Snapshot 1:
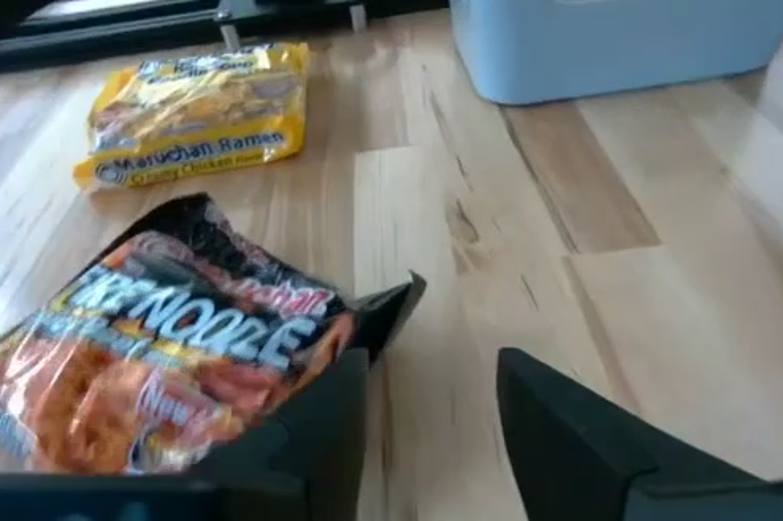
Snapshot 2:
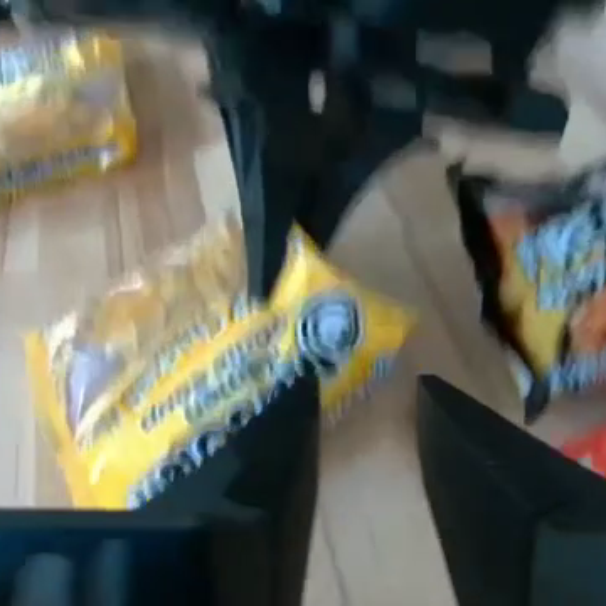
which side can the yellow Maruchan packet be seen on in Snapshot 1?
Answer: Left.
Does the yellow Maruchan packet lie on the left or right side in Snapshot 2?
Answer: Left.
